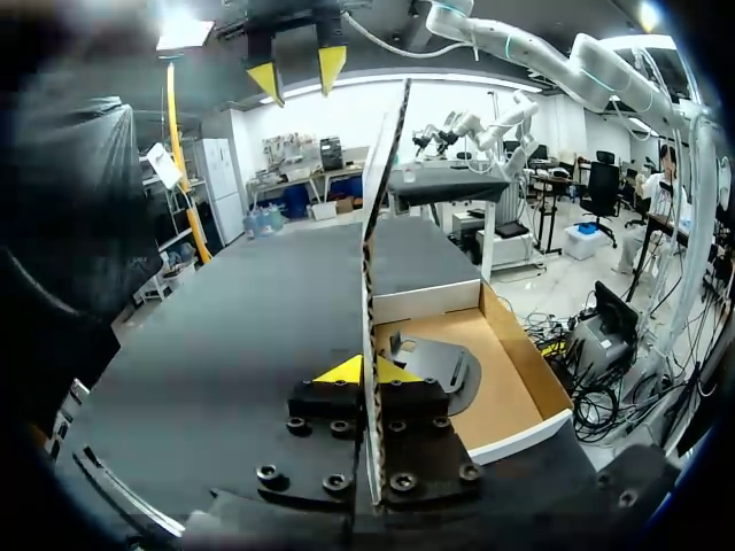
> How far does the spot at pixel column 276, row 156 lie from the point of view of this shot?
roughly 15 feet
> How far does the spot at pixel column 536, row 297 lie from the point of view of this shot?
roughly 5 feet
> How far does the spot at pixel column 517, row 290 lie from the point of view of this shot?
roughly 5 feet
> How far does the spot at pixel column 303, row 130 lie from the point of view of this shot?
roughly 14 feet
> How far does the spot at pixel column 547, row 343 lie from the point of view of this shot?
roughly 3 feet
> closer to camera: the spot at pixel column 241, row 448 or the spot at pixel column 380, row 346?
the spot at pixel column 241, row 448
